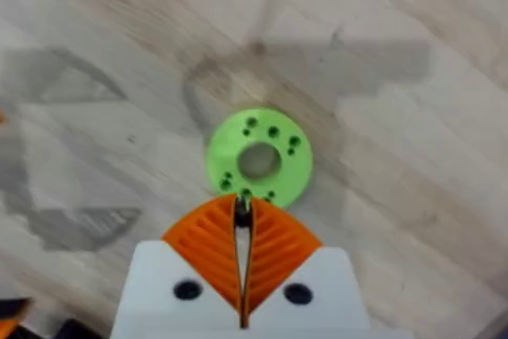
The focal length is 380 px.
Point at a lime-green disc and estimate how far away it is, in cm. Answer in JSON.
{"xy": [259, 159], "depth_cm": 33.4}
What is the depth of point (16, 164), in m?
0.352
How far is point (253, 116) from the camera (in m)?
0.310
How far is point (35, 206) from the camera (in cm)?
36.4
